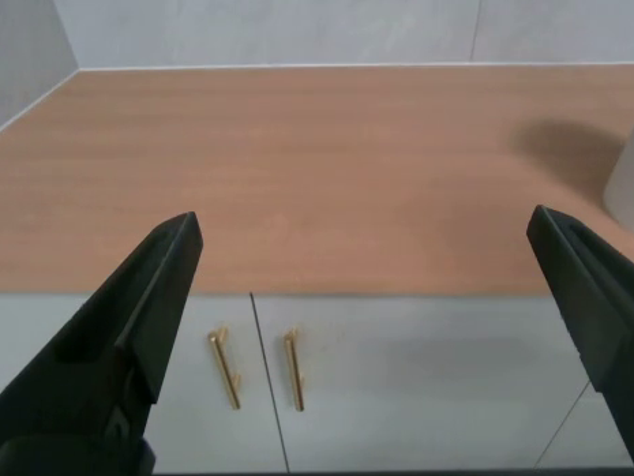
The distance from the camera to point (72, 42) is 877 millimetres.
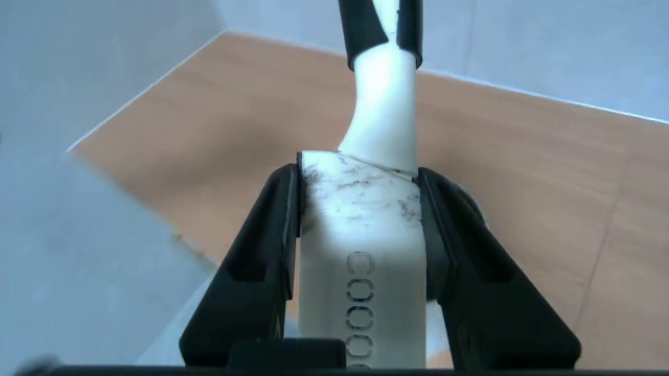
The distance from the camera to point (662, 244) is 475 millimetres.
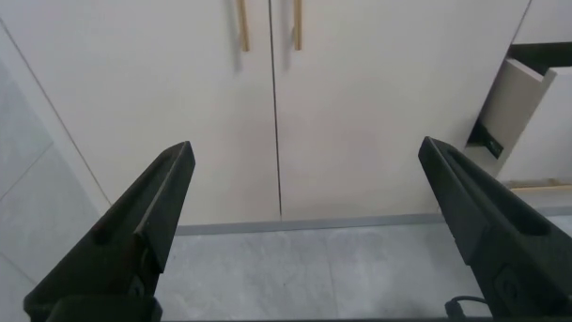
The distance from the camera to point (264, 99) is 566 millimetres.
